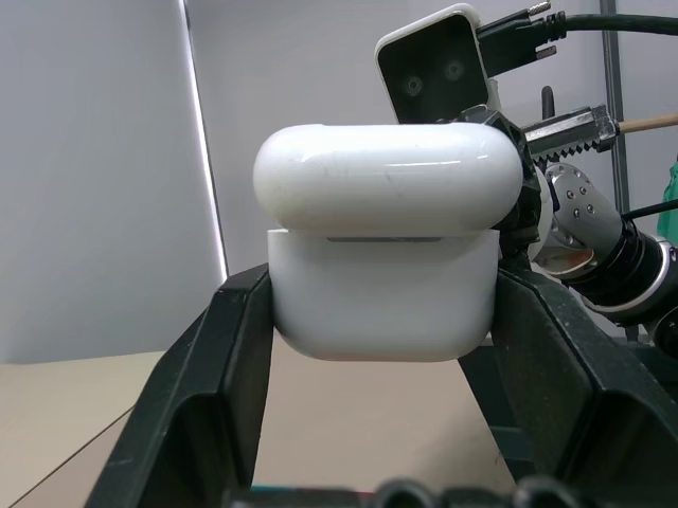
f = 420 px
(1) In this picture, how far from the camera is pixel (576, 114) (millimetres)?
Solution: 144 millimeters
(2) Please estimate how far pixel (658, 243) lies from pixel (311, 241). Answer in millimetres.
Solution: 279 millimeters
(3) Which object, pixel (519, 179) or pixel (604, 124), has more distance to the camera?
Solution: pixel (604, 124)
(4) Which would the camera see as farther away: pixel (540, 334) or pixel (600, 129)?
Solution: pixel (600, 129)
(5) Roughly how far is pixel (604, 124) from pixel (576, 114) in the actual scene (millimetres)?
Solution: 9 millimeters
